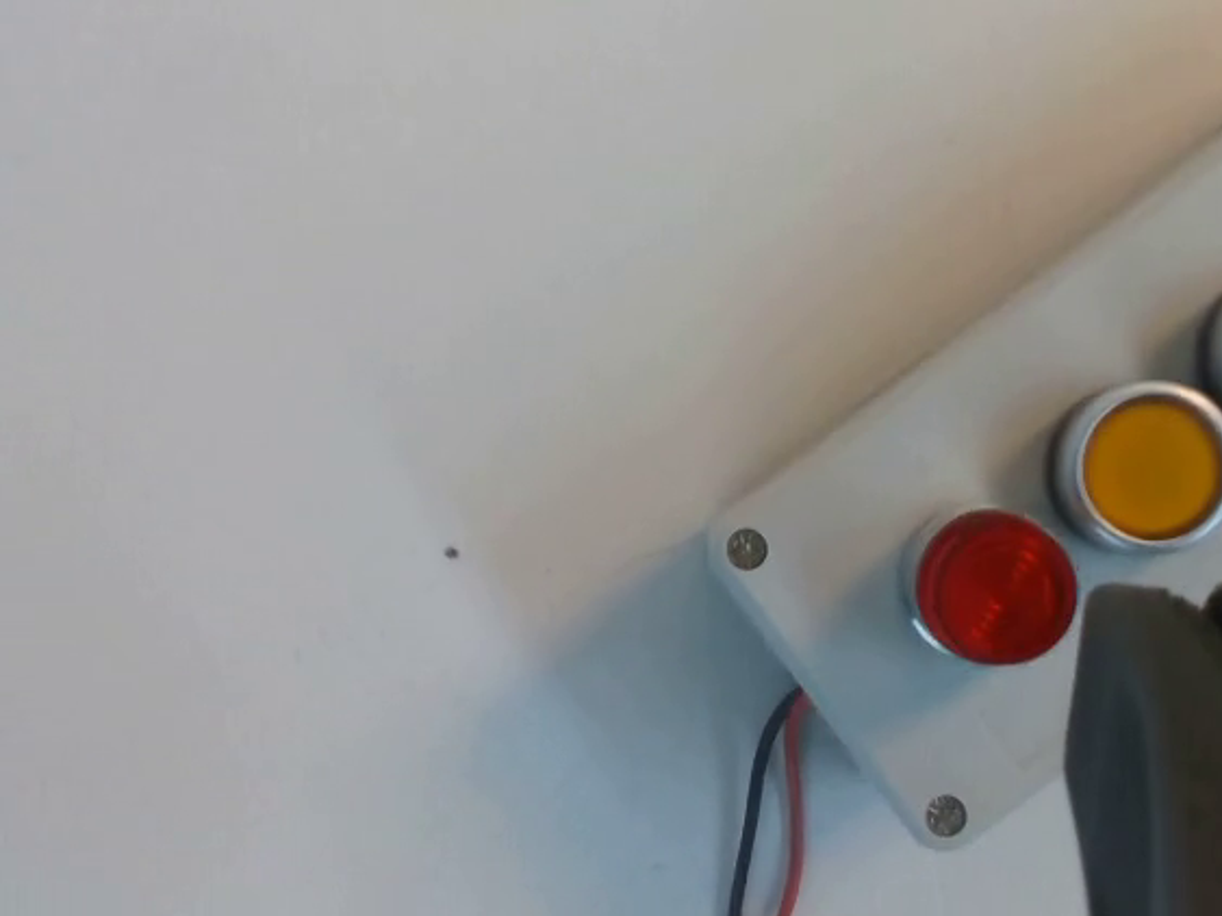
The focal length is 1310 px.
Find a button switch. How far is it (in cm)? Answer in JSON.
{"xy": [997, 584], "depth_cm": 21.7}
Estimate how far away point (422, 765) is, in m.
0.305
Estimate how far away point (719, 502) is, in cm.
30.6
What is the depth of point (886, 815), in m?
0.300
